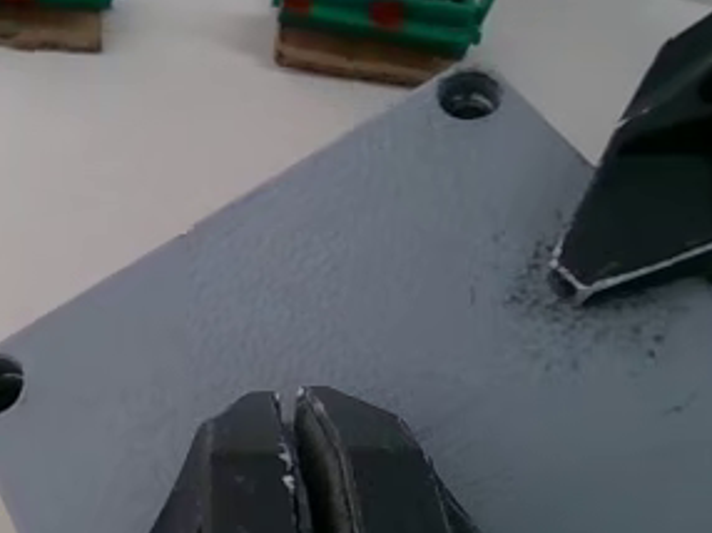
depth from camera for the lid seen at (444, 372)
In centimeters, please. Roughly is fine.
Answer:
~11 cm.
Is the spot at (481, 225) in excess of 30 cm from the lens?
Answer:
No.
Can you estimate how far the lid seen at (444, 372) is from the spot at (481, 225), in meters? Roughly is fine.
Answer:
~0.02 m.
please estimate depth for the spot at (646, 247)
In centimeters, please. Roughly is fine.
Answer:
~11 cm.
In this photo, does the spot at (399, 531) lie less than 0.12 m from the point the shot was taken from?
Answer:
Yes.
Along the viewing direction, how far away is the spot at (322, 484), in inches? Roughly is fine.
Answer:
~3 in.
